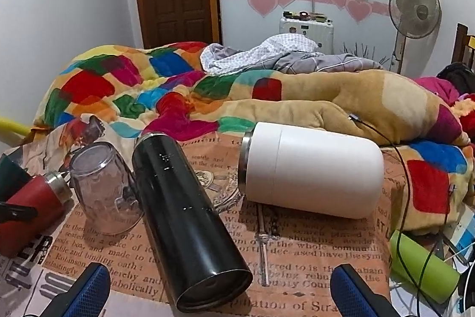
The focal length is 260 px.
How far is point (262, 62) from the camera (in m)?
0.718
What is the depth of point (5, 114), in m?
1.084
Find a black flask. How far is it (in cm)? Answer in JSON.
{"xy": [190, 223], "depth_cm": 20.3}
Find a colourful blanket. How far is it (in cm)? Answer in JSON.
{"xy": [183, 91], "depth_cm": 71.0}
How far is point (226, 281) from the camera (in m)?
0.187
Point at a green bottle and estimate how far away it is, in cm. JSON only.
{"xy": [426, 265], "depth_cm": 31.8}
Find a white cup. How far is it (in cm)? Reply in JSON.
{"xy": [311, 176], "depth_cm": 22.3}
